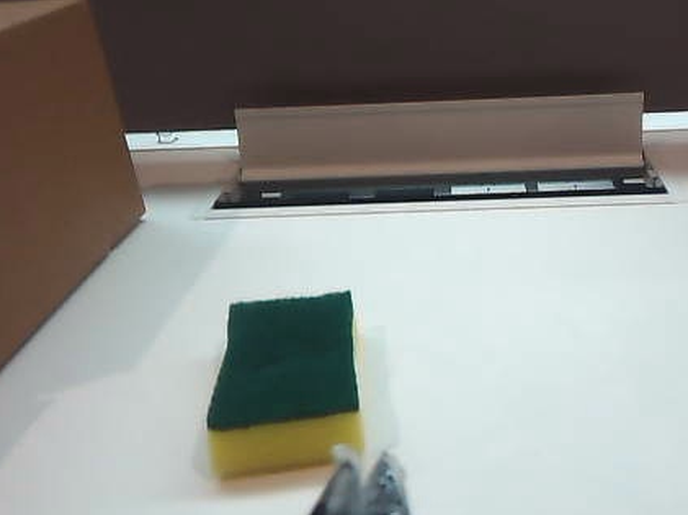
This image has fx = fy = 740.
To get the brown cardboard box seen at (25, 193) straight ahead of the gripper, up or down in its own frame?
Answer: down
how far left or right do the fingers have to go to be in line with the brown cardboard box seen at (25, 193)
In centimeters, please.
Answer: left by 25 centimeters
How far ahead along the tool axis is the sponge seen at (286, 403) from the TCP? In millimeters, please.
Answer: 177 millimeters
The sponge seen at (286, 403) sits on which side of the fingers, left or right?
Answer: left
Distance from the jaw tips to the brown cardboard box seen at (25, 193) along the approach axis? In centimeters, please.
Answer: 31 centimeters
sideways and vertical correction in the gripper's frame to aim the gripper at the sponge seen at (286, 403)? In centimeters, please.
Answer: left by 7 centimeters, then down by 19 centimeters
